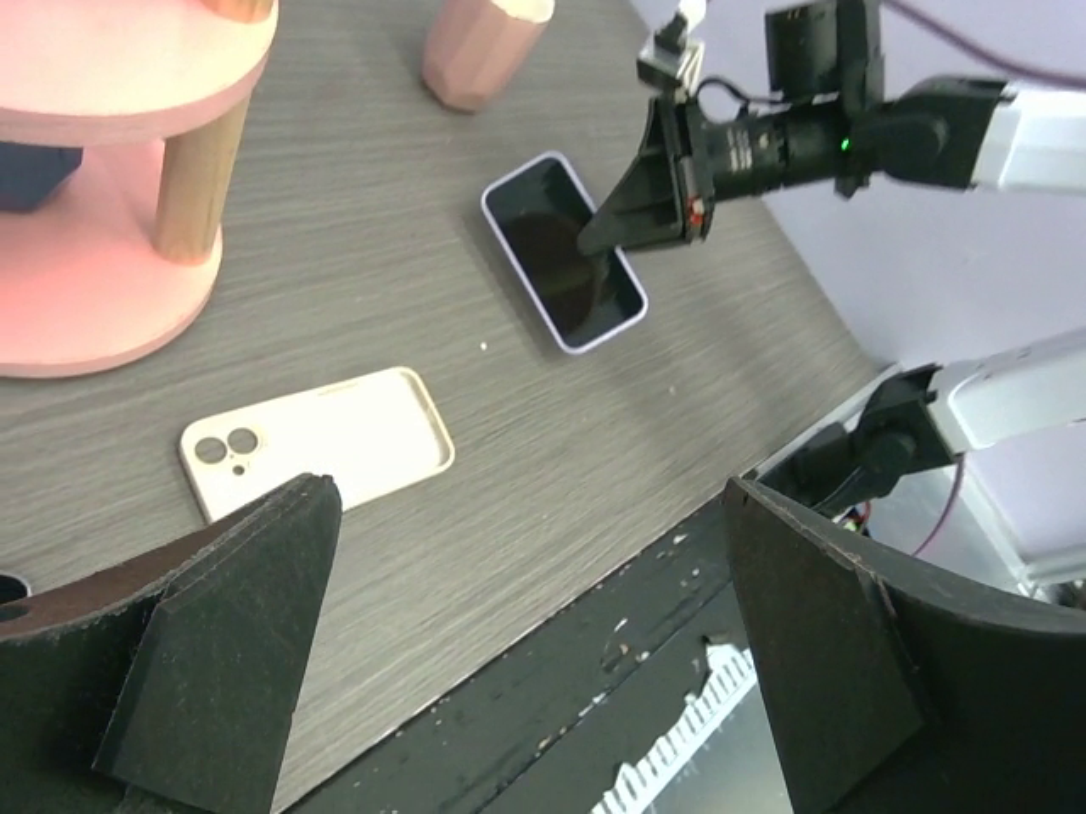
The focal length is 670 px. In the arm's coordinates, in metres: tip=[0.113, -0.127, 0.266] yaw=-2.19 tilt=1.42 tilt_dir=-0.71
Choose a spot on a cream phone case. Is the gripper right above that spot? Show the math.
Cream phone case: pixel (370, 431)
Where the gripper would land: (283, 661)
Error right in the image ≈ 0.028 m
Error up in the image ≈ 0.139 m
Image right, in the arm's axes = (cos(yaw), sin(yaw)) = (cos(-2.19), sin(-2.19)) = (-0.580, -0.814)
Image up, in the arm's axes = (-sin(yaw), cos(yaw)) = (0.814, -0.580)
Move = error right * image right + error up * image up = 0.028 * (-0.580, -0.814) + 0.139 * (0.814, -0.580) = (0.097, -0.103) m
Goal = tip + move = (0.113, -0.127) + (0.097, -0.103) = (0.210, -0.230) m
Length of the move = sqrt(0.097^2 + (-0.103)^2) = 0.141 m
Lined up (within 0.02 m)? 0.141 >= 0.02, so no
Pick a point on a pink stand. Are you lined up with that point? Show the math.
Pink stand: pixel (111, 77)
Where the gripper would land: (283, 661)
Error right in the image ≈ -0.120 m
Error up in the image ≈ 0.139 m
Image right, in the arm's axes = (cos(yaw), sin(yaw)) = (cos(-2.19), sin(-2.19)) = (-0.580, -0.814)
Image up, in the arm's axes = (-sin(yaw), cos(yaw)) = (0.814, -0.580)
Move = error right * image right + error up * image up = -0.120 * (-0.580, -0.814) + 0.139 * (0.814, -0.580) = (0.183, 0.017) m
Goal = tip + move = (0.113, -0.127) + (0.183, 0.017) = (0.296, -0.110) m
Length of the move = sqrt(0.183^2 + 0.017^2) = 0.184 m
Lined up (within 0.02 m)? 0.184 >= 0.02, so no
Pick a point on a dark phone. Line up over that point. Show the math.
Dark phone: pixel (589, 297)
Where the gripper would land: (283, 661)
Error right in the image ≈ 0.174 m
Error up in the image ≈ 0.279 m
Image right, in the arm's axes = (cos(yaw), sin(yaw)) = (cos(-2.19), sin(-2.19)) = (-0.580, -0.814)
Image up, in the arm's axes = (-sin(yaw), cos(yaw)) = (0.814, -0.580)
Move = error right * image right + error up * image up = 0.174 * (-0.580, -0.814) + 0.279 * (0.814, -0.580) = (0.126, -0.303) m
Goal = tip + move = (0.113, -0.127) + (0.126, -0.303) = (0.239, -0.430) m
Length of the move = sqrt(0.126^2 + (-0.303)^2) = 0.328 m
Lined up before moving (within 0.02 m)? 0.328 >= 0.02, so no
